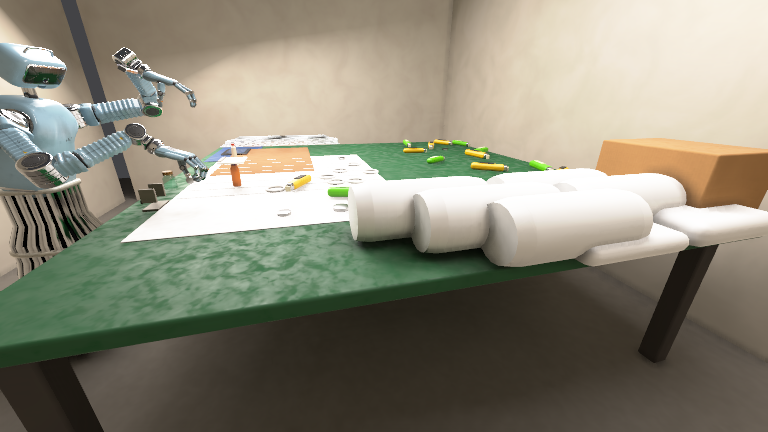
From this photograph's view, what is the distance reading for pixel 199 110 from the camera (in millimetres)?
3449

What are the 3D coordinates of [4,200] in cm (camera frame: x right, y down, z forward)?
(-157.6, -6.4, 123.4)

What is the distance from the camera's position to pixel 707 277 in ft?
5.29

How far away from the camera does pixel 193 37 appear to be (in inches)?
126.04

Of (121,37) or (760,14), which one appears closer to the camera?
(760,14)

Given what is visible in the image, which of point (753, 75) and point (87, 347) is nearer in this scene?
point (87, 347)

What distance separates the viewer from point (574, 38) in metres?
2.23

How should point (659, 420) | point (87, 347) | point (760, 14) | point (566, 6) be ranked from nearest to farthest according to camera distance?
point (87, 347), point (659, 420), point (760, 14), point (566, 6)

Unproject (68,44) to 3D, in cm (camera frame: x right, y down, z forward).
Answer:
(-305.8, -166.3, 288.0)

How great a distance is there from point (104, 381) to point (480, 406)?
1.62 metres

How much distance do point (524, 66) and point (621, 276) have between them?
6.394 feet

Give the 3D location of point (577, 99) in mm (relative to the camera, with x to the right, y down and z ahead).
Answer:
(1467, -883, 2253)

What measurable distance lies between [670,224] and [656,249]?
22.5 centimetres

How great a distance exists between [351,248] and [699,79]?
6.728 ft

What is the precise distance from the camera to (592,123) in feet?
7.08

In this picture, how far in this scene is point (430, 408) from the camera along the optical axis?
1.20 meters

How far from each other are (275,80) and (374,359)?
3.38 meters

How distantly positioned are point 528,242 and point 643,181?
25.70 inches

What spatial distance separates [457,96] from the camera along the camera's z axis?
389.2 centimetres

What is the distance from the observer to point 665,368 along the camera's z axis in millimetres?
1391

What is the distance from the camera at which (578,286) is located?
78.85 inches

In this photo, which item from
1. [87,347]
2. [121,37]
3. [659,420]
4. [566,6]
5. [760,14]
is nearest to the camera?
[87,347]

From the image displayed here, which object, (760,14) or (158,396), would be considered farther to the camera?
(760,14)
